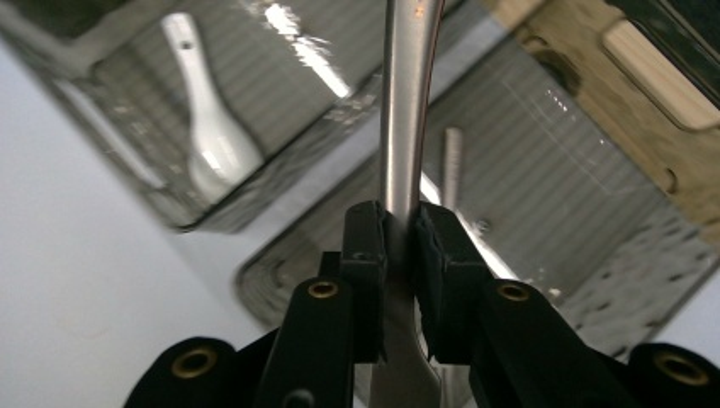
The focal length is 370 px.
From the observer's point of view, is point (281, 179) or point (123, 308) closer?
point (281, 179)

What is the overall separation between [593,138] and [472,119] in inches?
3.44

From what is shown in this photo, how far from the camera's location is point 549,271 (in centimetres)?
24.5

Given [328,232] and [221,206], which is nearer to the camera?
[221,206]

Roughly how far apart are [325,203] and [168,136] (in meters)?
0.113

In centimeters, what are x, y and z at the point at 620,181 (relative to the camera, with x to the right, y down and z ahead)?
(18.2, -1.6, 25.5)

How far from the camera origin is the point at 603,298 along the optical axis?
0.715 ft

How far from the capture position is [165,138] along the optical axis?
244 mm

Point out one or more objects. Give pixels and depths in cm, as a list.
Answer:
- metal utensil (408, 109): 8.0 cm

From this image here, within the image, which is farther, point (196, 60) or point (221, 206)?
point (196, 60)

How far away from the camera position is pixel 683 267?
0.191m

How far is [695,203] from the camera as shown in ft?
0.755

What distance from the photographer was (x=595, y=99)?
25.8 cm

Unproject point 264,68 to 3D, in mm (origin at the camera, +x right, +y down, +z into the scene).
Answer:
(-65, -92, 251)

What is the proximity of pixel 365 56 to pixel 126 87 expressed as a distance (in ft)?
0.535

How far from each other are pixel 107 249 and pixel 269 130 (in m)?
0.128

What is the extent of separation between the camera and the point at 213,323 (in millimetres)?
231

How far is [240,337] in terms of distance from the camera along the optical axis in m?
0.231
